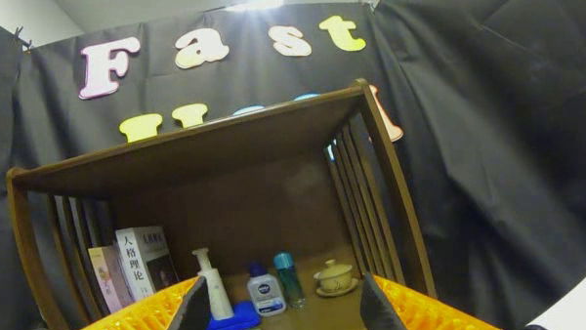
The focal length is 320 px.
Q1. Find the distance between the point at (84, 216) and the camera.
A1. 22.4 in.

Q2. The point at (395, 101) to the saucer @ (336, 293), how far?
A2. 33.7 in.

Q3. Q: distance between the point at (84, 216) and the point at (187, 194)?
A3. 10.0 in.

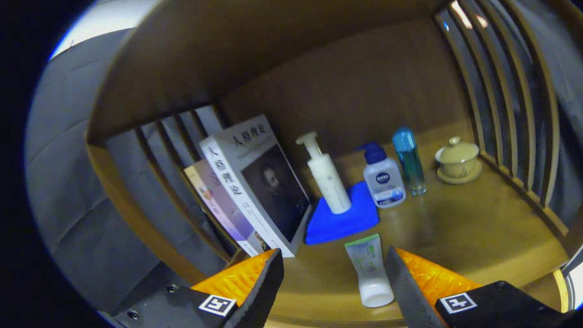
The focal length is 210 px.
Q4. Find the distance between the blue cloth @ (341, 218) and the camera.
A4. 14.1 in.

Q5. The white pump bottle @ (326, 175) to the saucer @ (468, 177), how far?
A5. 10.3 in.

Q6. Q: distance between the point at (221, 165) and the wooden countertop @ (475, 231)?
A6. 14.9 in.

